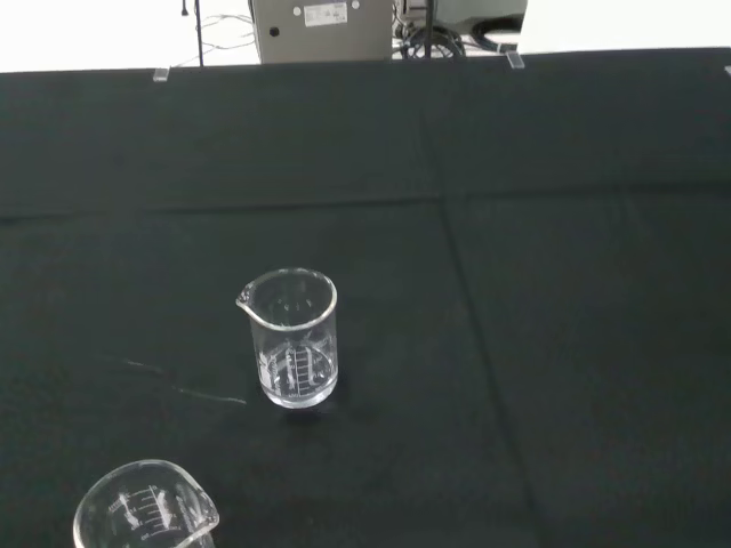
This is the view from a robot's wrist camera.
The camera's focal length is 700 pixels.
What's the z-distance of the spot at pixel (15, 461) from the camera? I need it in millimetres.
Approximately 526 mm.

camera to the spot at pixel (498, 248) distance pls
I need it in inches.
Approximately 27.8 in.

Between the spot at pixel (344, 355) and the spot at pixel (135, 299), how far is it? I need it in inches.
Approximately 8.2 in.

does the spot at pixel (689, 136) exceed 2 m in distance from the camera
No.

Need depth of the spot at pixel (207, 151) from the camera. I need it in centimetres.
Approximately 83.6 cm.

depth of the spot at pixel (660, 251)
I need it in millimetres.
Approximately 701 mm.

